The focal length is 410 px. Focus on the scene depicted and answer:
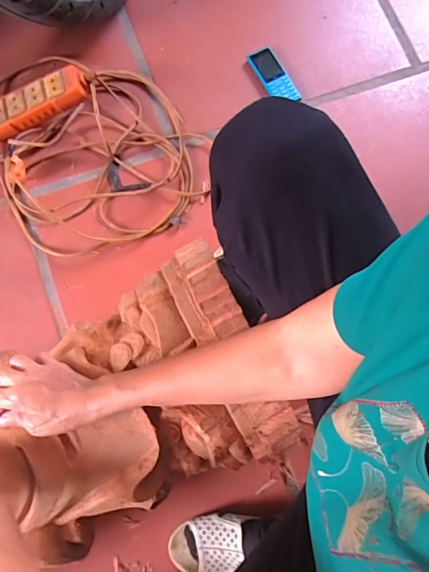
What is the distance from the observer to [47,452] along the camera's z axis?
0.47m

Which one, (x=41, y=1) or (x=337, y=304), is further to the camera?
(x=41, y=1)

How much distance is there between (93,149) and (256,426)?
0.55 metres

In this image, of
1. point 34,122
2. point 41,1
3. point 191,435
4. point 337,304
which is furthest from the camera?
point 34,122

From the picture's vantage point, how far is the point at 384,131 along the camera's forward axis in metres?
0.77

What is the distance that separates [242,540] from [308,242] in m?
0.47

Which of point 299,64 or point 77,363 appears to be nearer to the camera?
point 77,363

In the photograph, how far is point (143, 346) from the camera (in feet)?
1.60

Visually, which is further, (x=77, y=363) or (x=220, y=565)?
(x=220, y=565)

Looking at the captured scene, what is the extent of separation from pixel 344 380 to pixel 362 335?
6.9 cm

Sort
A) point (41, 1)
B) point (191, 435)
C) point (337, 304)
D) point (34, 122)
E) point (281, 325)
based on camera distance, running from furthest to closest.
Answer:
1. point (34, 122)
2. point (41, 1)
3. point (191, 435)
4. point (281, 325)
5. point (337, 304)

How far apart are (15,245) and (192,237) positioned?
304 millimetres

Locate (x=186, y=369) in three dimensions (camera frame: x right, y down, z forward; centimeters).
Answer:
(-2.7, 8.2, 40.9)

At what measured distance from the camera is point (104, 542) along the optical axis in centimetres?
63.1

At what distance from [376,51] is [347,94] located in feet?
0.41

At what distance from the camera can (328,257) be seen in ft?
1.08

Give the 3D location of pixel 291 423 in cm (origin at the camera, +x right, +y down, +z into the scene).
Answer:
(9.1, 16.0, 47.8)

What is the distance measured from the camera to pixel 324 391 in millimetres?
371

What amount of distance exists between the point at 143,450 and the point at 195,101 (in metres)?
0.59

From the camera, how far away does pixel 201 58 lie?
0.75 m

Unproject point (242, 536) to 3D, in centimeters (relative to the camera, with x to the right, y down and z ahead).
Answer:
(4.0, 35.2, 58.5)

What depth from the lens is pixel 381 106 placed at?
783 millimetres

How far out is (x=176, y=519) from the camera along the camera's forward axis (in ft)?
2.13
